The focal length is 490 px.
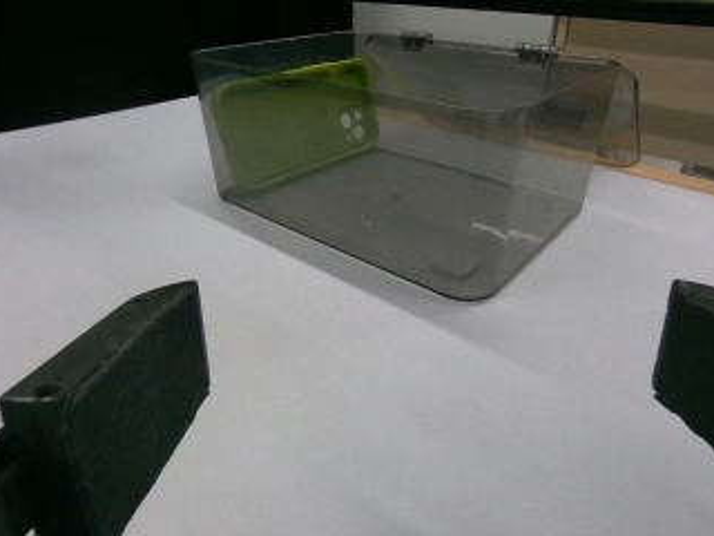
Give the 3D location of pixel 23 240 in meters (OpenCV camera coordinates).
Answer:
(-0.210, -0.018, 0.317)

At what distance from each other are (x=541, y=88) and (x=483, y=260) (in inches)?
6.79

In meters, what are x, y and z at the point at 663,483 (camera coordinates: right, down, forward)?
(0.107, 0.075, 0.161)

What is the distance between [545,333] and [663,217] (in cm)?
17.5

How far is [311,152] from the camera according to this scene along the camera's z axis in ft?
0.901

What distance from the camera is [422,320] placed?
9.45 inches

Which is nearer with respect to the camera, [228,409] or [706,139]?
[228,409]

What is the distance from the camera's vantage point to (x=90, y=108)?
1.188 meters

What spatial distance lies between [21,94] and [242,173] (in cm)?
101.6

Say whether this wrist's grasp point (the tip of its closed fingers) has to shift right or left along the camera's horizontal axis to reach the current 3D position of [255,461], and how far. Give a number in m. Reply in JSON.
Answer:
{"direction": "left", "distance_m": 0.052}

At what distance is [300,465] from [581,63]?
301 mm

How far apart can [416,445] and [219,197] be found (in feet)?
0.840

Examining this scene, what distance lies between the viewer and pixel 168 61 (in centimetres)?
131.1

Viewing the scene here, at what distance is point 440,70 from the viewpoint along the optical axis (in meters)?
0.381

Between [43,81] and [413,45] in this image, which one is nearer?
[413,45]

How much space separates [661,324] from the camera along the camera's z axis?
23.3cm

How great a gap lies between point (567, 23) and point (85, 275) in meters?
1.423

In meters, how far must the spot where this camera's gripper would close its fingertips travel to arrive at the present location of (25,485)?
0.078

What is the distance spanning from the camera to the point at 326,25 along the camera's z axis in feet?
4.924

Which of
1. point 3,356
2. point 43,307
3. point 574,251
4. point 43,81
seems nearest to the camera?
point 3,356

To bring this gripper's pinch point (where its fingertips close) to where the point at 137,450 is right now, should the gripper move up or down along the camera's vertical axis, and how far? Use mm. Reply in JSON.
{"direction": "down", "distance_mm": 17}

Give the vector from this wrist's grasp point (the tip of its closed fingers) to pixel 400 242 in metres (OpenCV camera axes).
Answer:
(0.008, -0.022, 0.147)

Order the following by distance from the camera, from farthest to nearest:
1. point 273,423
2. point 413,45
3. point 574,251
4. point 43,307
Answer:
point 413,45, point 574,251, point 43,307, point 273,423

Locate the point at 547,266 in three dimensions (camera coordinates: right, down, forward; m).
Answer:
(0.113, -0.001, 0.279)

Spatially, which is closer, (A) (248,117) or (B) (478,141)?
(B) (478,141)

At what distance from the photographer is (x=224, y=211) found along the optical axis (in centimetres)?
34.9

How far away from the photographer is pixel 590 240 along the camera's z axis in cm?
30.6
